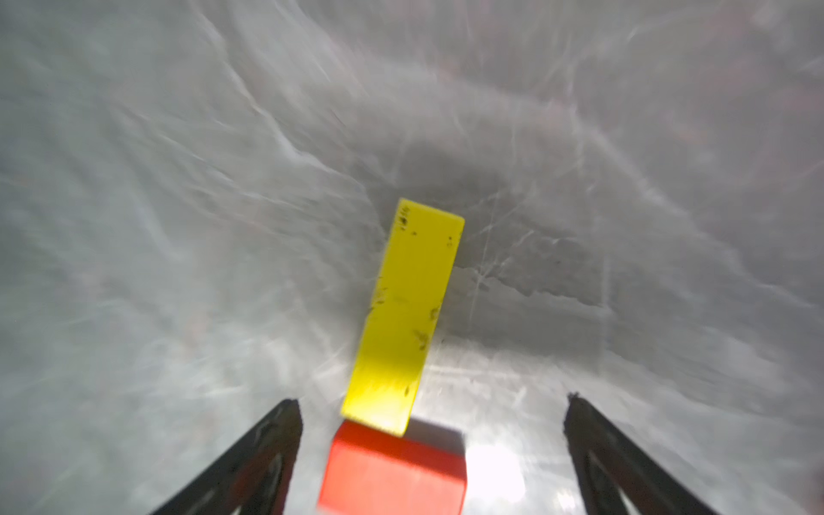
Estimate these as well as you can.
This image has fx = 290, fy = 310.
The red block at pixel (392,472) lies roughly five centimetres from the fingertips.
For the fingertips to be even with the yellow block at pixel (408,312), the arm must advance four centimetres.
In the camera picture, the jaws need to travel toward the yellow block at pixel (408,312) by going up.
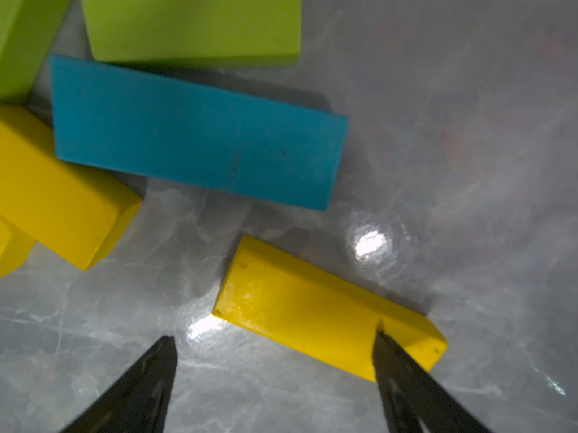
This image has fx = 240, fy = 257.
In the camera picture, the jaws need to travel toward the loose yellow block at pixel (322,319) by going up.
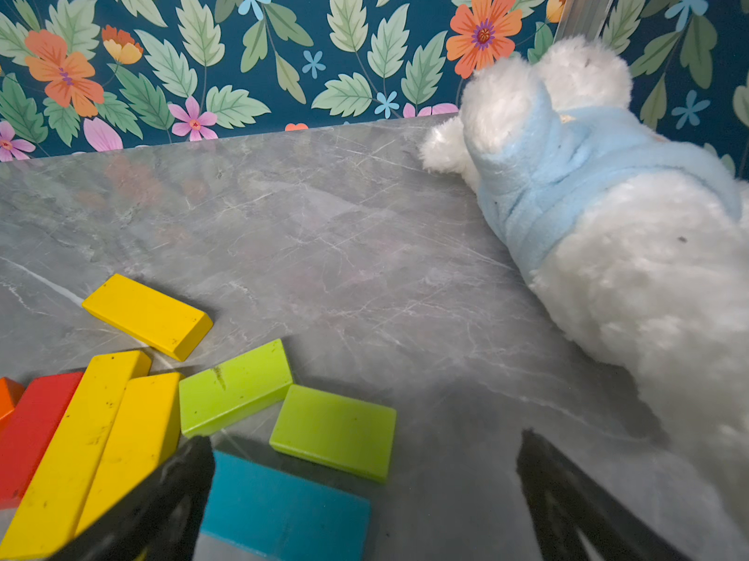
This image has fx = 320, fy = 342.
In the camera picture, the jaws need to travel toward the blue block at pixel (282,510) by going down.
